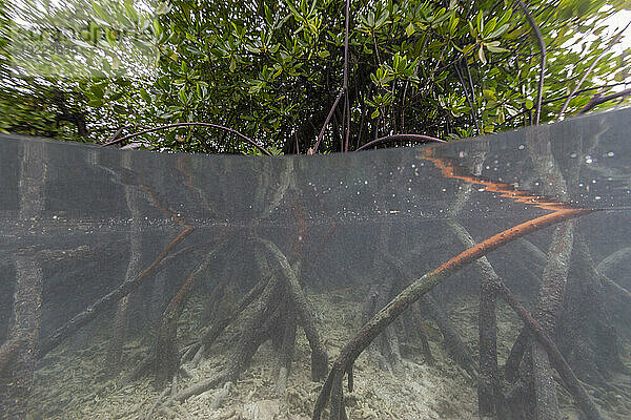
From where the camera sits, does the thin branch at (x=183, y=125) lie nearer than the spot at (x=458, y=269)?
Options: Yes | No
No
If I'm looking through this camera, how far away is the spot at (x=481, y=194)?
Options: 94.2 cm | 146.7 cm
146.7 cm
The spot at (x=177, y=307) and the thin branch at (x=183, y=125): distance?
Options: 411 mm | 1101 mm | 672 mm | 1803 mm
1101 mm
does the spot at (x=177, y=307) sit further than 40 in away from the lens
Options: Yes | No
Yes
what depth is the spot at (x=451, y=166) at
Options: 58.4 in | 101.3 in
58.4 in
